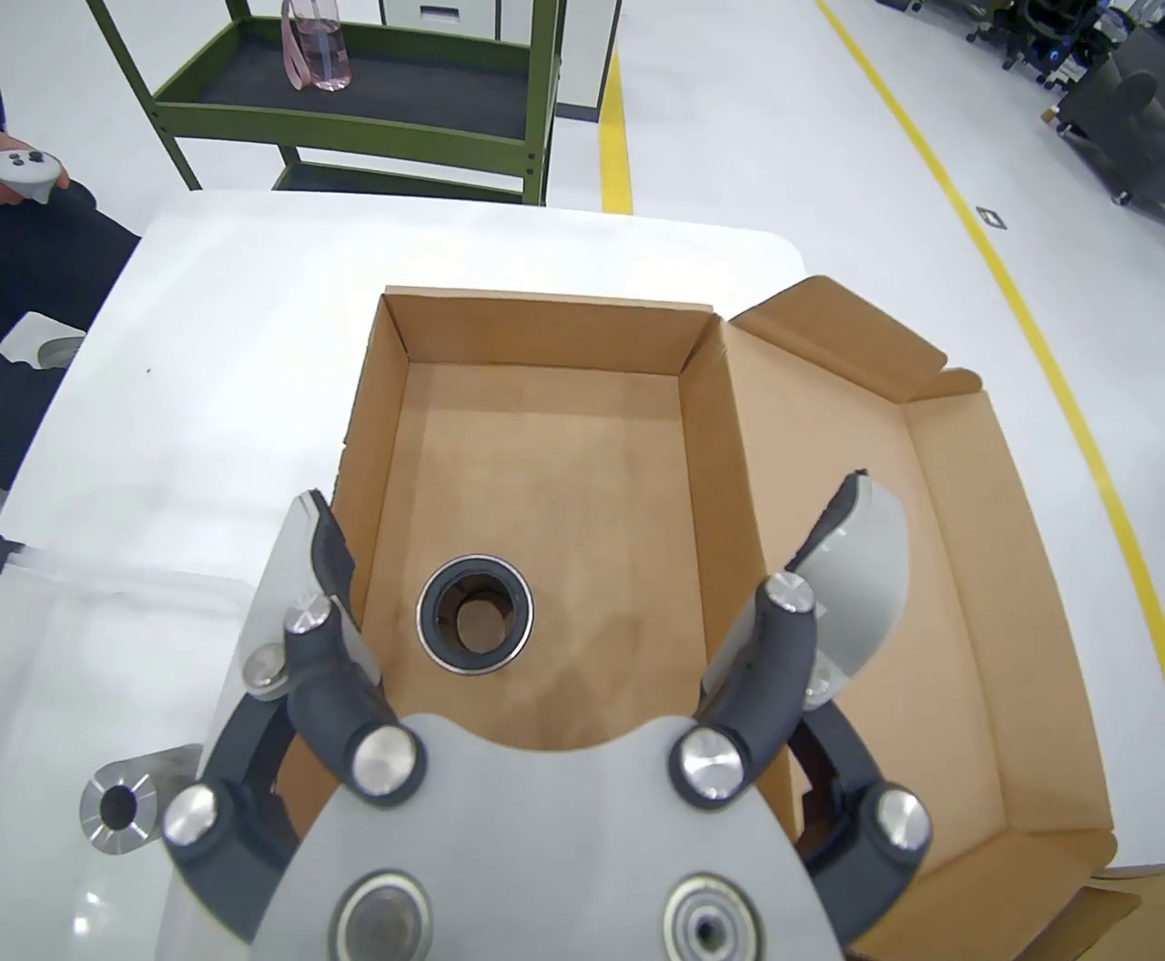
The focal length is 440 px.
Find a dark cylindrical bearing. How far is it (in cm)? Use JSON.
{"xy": [479, 585], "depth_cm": 21.5}
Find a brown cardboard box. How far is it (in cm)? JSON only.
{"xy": [644, 459], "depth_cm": 29.6}
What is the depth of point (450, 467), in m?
0.284
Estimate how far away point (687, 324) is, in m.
0.278
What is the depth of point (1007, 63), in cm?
232.6
